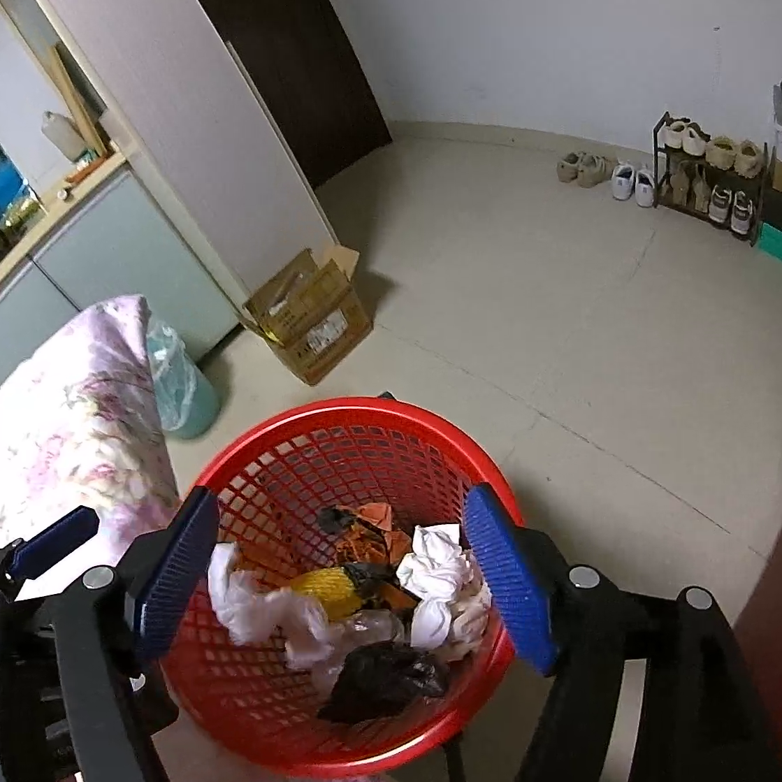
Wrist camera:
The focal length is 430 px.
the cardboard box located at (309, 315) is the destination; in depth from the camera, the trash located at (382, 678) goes farther
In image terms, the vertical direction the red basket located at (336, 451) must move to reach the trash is down.
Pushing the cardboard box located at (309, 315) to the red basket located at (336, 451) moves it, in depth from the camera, closer
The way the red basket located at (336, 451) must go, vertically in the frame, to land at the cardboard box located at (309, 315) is up.
